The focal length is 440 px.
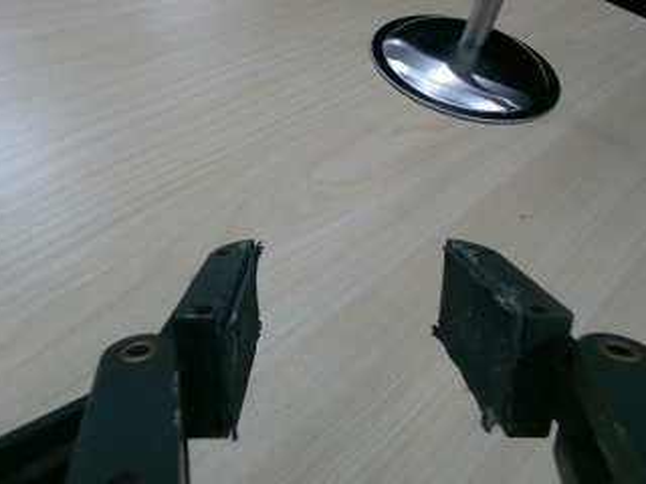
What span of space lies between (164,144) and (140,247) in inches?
2.89

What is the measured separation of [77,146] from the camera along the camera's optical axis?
0.781 feet

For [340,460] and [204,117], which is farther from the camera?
[204,117]

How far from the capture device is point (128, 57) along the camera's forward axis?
29.4 cm

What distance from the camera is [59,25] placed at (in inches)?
12.03

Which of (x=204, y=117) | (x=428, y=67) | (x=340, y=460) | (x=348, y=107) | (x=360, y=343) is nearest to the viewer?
(x=340, y=460)

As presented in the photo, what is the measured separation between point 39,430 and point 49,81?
10.76 inches

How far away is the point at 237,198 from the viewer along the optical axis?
0.231 m

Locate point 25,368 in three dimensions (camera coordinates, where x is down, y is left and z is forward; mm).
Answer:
(48, 114, 165)

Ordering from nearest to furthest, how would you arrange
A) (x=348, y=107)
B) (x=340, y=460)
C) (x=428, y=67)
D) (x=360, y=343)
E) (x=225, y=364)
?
(x=225, y=364) → (x=340, y=460) → (x=360, y=343) → (x=348, y=107) → (x=428, y=67)

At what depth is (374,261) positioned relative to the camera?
0.719 ft

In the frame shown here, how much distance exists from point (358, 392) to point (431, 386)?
0.103 ft

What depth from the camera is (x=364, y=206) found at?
0.241 m

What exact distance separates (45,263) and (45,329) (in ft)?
0.110

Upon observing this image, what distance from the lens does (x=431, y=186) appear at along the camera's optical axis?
25.8 centimetres

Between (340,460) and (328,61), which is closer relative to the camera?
(340,460)

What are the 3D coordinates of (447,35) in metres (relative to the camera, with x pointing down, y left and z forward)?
(-0.159, -0.095, 0.337)

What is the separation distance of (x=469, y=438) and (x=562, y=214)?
153 mm

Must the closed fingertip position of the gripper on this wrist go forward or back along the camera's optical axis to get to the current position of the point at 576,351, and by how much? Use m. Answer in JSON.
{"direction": "back", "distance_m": 0.046}

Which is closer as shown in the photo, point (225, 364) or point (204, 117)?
point (225, 364)

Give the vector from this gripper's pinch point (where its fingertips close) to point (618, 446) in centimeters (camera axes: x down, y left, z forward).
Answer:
(1.7, -2.7, -6.2)

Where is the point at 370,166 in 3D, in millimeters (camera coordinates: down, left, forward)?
(-45, -28, 261)

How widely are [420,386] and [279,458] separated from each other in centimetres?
6.5

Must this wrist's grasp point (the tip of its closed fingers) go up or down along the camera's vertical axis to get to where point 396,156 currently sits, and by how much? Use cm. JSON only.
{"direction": "up", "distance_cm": 6.0}

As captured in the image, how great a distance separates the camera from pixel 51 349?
0.170 meters

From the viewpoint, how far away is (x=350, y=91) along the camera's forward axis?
30.5 cm

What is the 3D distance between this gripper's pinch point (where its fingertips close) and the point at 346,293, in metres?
0.093
